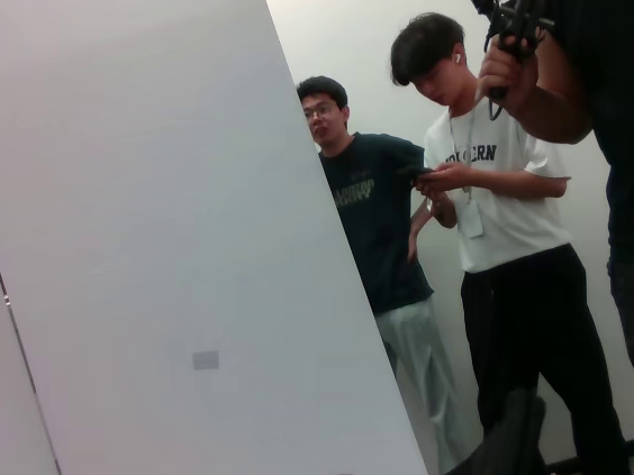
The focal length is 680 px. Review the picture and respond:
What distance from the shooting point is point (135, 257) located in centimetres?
79.7

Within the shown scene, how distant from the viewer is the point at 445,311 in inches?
89.53

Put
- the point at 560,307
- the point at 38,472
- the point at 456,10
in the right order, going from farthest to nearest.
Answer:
the point at 456,10, the point at 560,307, the point at 38,472

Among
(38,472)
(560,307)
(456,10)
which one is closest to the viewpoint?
(38,472)

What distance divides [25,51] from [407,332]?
1.501 metres

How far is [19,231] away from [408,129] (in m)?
1.569

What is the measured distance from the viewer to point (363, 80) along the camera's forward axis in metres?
2.203

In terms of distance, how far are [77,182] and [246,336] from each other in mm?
267

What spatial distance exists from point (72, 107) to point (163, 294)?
9.58 inches

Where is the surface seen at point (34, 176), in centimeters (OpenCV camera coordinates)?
(-33.0, -7.1, 80.4)

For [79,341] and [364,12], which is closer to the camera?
[79,341]

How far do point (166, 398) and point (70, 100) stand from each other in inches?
14.33

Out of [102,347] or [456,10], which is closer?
[102,347]

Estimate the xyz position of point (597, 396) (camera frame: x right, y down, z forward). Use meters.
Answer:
(0.768, 0.438, 1.902)

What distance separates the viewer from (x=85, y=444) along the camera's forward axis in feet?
2.610

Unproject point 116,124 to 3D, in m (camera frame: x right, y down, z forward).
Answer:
(-0.233, -0.132, 0.799)

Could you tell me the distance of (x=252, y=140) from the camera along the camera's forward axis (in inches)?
31.22

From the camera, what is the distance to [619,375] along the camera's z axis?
225.3 centimetres

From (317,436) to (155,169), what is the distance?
1.183 feet

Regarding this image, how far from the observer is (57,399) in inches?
31.41

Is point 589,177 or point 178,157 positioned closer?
point 178,157

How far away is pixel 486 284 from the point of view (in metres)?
1.955

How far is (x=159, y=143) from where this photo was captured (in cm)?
79.7
